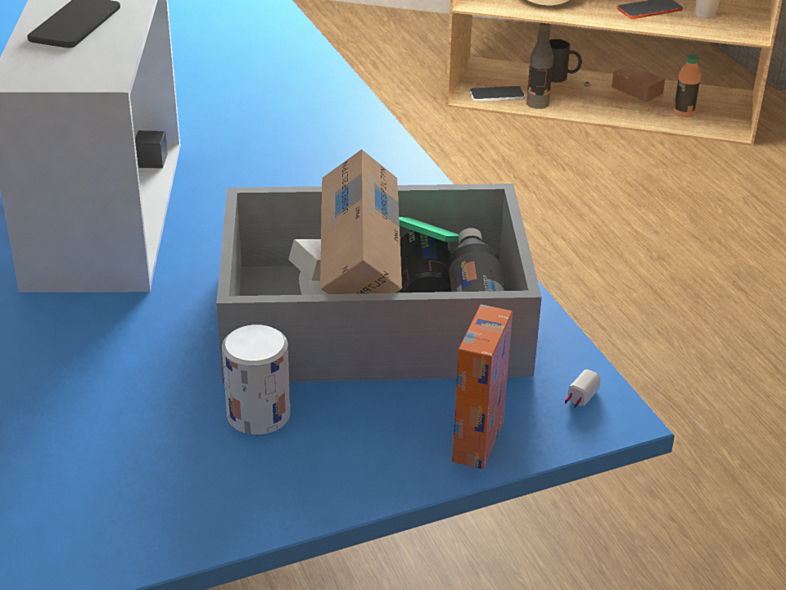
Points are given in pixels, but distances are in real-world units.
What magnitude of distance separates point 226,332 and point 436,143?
1858mm

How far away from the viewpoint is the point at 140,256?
172.2cm

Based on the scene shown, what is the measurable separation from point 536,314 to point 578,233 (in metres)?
1.476

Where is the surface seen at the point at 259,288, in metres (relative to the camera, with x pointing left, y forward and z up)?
(0.177, 1.759, 0.008)

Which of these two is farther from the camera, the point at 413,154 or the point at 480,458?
the point at 413,154

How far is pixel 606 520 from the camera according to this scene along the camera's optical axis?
2272mm

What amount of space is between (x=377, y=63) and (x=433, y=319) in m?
2.253

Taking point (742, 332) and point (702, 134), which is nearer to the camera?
point (742, 332)

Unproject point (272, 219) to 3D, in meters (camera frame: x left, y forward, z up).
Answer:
(0.161, 1.760, 0.101)

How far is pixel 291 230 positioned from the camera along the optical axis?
5.814 feet

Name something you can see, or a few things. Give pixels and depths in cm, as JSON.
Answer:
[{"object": "charger", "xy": [584, 388], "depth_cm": 156.4}, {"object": "box", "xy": [360, 229], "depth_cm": 156.5}]

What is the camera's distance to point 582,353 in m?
1.662

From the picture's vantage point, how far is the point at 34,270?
68.09 inches

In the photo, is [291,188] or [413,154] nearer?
[291,188]

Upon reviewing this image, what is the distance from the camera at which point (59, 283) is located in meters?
1.743

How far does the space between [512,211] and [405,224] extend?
0.470 feet

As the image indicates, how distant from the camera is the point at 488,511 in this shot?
2.285 m

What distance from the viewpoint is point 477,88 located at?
11.692ft
